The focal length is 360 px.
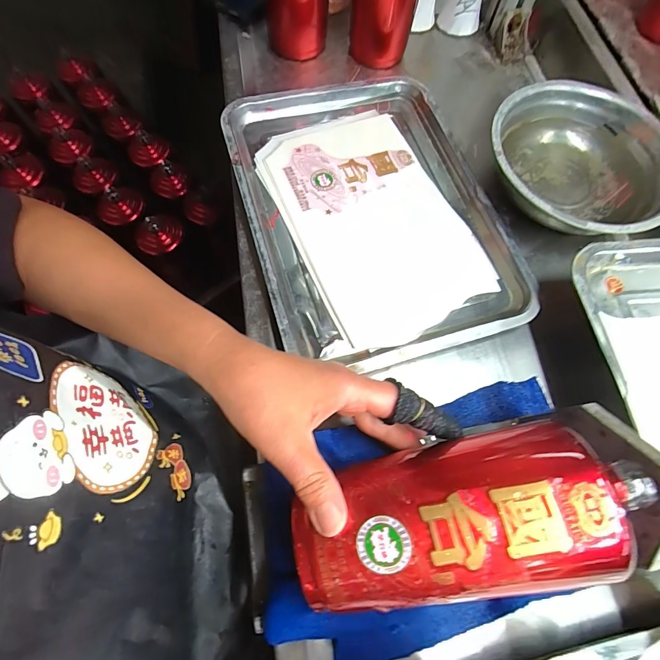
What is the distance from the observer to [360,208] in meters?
0.391

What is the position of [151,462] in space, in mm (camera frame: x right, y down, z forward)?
(-124, 92, 247)

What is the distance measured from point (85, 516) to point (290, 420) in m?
0.120

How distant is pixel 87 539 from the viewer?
7.33 inches

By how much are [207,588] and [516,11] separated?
75.3cm

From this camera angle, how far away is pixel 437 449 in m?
0.220

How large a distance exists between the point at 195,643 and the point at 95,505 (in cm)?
17.2

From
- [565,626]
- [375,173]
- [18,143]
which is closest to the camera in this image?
[565,626]

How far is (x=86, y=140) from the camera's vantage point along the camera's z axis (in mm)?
727

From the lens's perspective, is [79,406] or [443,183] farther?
[443,183]

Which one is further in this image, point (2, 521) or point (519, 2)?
point (519, 2)

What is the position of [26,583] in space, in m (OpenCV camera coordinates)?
(-0.131, 0.110, 0.154)

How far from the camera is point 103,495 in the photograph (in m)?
0.206

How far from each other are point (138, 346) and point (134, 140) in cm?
64.1

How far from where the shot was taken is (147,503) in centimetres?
22.3

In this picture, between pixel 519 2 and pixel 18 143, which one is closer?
pixel 519 2

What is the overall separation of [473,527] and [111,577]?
0.187 metres

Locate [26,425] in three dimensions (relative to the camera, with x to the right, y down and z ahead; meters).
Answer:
(-0.148, 0.047, 0.173)

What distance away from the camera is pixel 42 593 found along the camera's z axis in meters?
0.158

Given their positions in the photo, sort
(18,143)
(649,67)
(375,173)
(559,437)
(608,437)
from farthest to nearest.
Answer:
(18,143) → (649,67) → (375,173) → (608,437) → (559,437)

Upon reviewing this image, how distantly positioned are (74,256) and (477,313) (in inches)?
13.53

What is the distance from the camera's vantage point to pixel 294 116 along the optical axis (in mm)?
435

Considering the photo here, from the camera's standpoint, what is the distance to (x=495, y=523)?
0.175 meters
